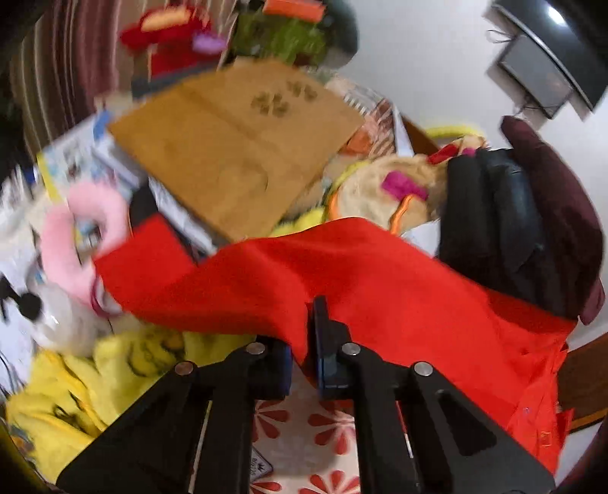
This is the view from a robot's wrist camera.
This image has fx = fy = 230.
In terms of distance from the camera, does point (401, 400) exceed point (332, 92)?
no
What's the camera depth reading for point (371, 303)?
0.136 meters
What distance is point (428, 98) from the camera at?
0.980 meters
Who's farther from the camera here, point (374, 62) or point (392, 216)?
point (374, 62)
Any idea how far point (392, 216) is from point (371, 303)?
0.185 meters
